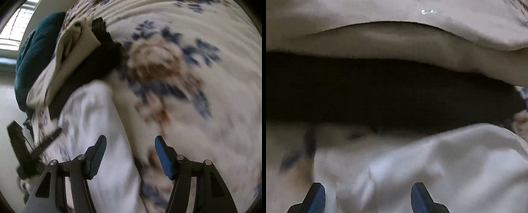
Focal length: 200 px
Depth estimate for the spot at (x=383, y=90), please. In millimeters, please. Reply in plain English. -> As far as I can tell, the spot at (x=383, y=90) is 156 mm from the camera.
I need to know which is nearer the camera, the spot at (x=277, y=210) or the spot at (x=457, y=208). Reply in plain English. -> Of the spot at (x=277, y=210) and the spot at (x=457, y=208), the camera is closer to the spot at (x=277, y=210).
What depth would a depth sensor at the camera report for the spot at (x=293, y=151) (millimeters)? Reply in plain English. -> The scene depth at the spot at (x=293, y=151) is 136 mm.
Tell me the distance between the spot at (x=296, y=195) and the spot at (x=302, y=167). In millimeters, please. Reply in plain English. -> The distance from the spot at (x=296, y=195) to the spot at (x=302, y=167) is 23 mm.
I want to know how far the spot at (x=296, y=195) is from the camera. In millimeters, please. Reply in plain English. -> Looking through the camera, the spot at (x=296, y=195) is about 122 mm away.
